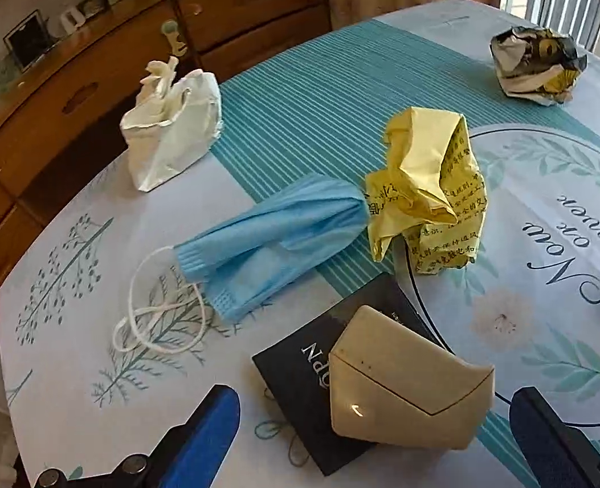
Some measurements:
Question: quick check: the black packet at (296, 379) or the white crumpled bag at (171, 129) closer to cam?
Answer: The black packet

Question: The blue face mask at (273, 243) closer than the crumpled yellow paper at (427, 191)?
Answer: No

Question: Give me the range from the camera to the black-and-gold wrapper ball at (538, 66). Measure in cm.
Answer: ~19.5 cm

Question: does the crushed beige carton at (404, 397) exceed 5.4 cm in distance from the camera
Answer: Yes

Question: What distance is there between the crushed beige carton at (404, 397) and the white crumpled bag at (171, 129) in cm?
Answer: ~19.5 cm

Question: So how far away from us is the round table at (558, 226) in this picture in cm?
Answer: ~15.4 cm

